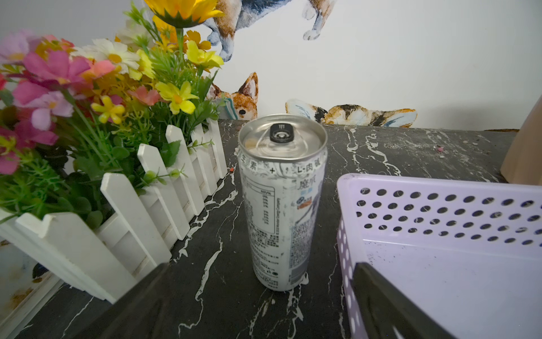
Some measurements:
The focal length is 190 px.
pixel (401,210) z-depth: 18.7 cm
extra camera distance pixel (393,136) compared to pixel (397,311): 32.5 cm
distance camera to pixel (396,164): 32.3 cm
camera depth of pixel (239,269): 20.0 cm
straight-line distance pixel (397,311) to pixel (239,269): 16.2 cm
